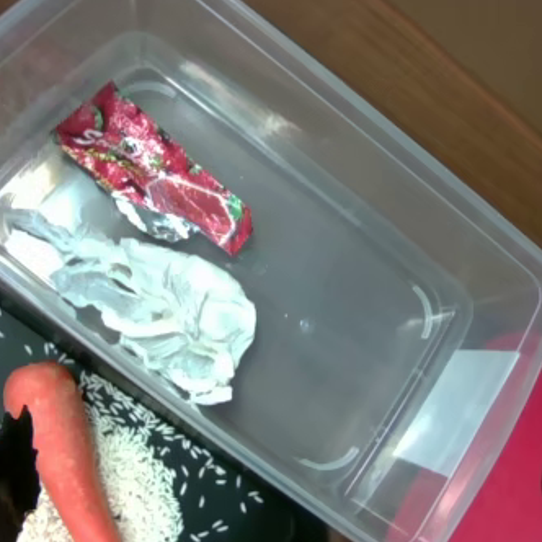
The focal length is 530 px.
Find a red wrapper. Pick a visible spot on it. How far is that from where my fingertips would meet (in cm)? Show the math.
Where the fingertips would meet: pixel (286, 456), depth ≈ 9.5 cm
Red wrapper: pixel (115, 139), depth ≈ 34.5 cm
Ahead = object depth - fingertip depth = 34.5 - 9.5 = 25.0 cm
Right of the fingertips ≈ -11.4 cm
Down from the fingertips ≈ -11.8 cm
Total distance = √(ahead² + right² + down²) = √(25.0² + (-11.4)² + (-11.8)²) = 29.9 cm
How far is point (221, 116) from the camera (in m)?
0.376
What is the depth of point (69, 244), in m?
0.314
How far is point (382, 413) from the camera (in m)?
0.361
